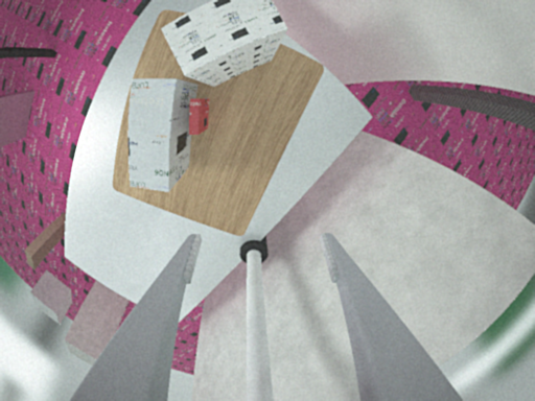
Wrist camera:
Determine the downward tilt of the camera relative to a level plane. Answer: 63°
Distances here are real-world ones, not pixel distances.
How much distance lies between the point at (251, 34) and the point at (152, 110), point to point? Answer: 0.211 m
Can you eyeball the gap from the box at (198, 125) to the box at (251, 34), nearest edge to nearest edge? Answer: 0.031 m
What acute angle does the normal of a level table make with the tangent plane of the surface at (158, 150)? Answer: 90°
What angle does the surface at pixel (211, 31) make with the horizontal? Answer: 0°
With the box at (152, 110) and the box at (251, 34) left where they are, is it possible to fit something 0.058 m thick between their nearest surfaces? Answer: No
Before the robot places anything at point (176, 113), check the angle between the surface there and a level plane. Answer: 88°
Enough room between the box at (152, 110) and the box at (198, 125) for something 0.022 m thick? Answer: No
